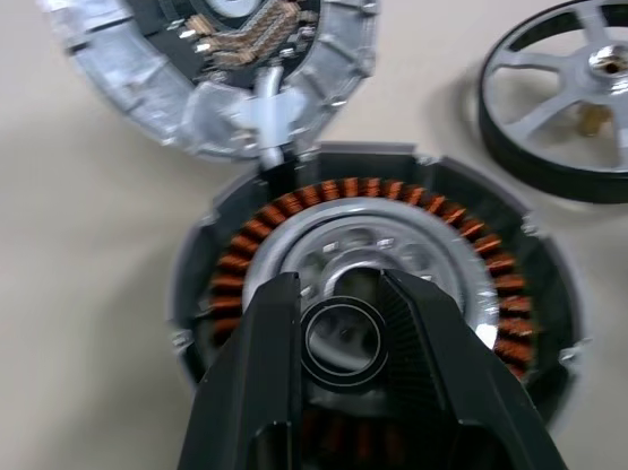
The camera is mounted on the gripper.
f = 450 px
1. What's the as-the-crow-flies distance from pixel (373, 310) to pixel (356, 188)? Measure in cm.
4.2
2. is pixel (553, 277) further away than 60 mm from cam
Yes
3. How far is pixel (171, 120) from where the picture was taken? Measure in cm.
11.1
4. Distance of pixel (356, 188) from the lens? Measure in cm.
12.8
